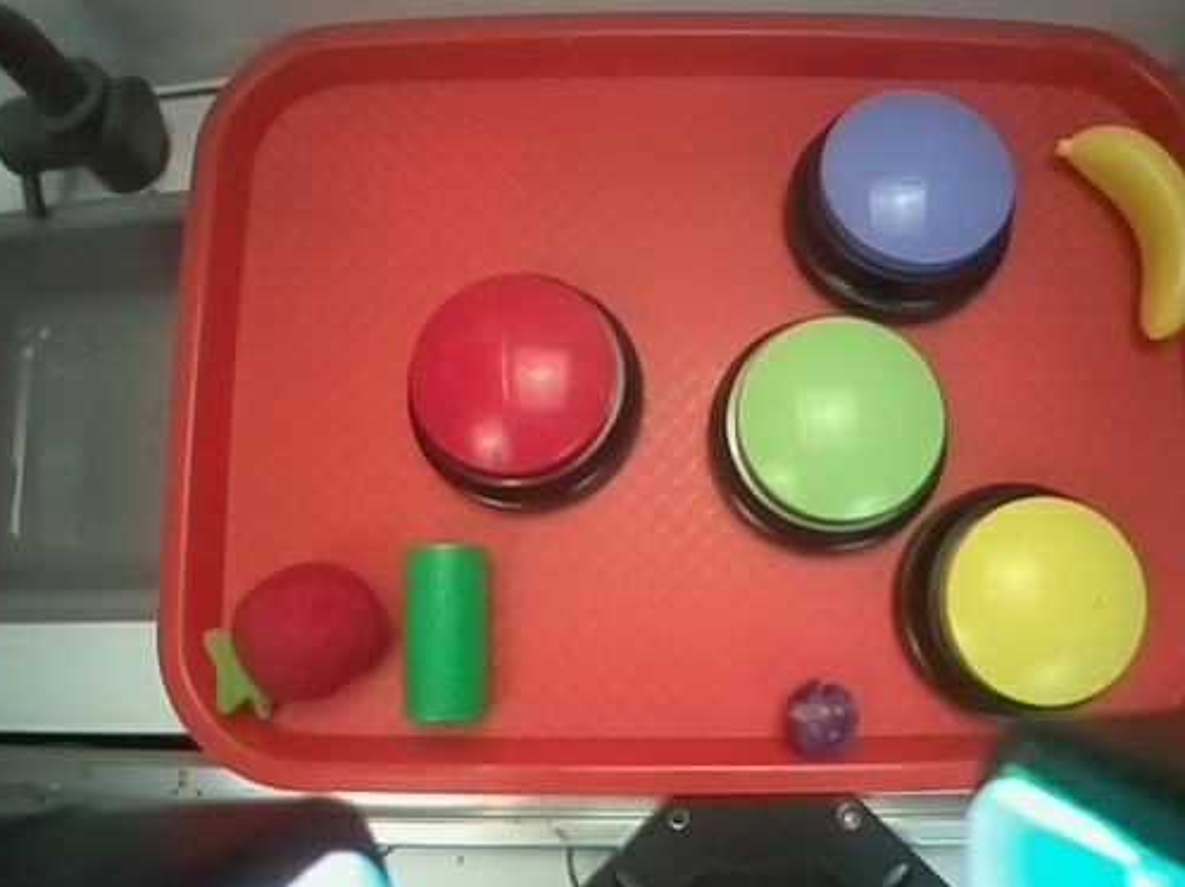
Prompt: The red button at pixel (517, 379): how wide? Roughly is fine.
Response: My estimate is 3 inches.

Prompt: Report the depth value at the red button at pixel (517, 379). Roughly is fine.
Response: Depth: 10 inches.

